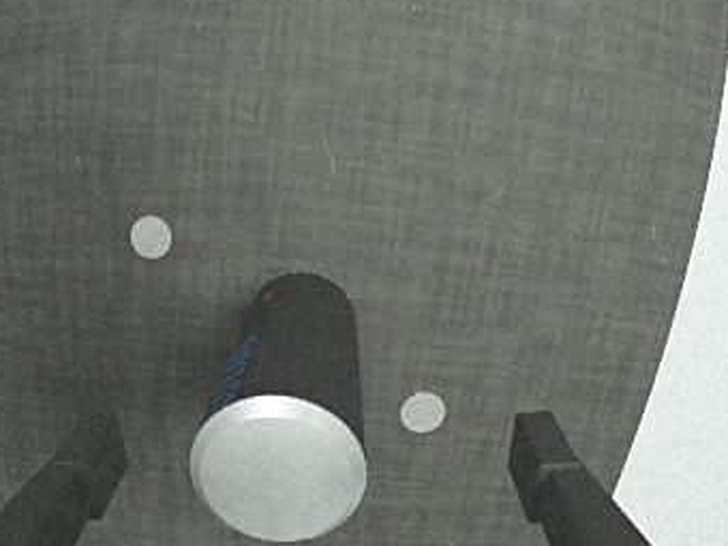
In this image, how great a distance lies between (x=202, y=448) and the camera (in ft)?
0.523

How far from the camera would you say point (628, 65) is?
26.1 cm

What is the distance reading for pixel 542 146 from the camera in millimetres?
271

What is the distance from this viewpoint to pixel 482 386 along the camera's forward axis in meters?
0.305

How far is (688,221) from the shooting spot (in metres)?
0.283

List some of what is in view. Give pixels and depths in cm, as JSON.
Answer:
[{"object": "can", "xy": [285, 416], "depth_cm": 15.7}, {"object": "coin", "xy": [150, 236], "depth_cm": 27.4}]

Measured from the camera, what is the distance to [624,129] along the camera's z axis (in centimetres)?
27.0

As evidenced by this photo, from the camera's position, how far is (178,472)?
313 mm

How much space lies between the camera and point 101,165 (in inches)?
10.45
